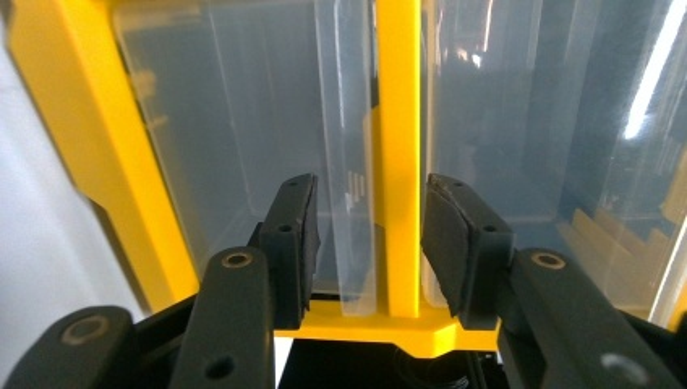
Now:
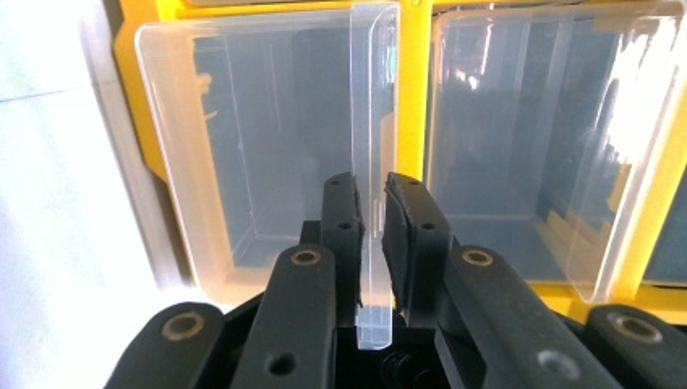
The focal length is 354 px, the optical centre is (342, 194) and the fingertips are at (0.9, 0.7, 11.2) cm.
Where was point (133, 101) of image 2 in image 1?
[47, 108]
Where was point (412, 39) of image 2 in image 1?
[396, 11]
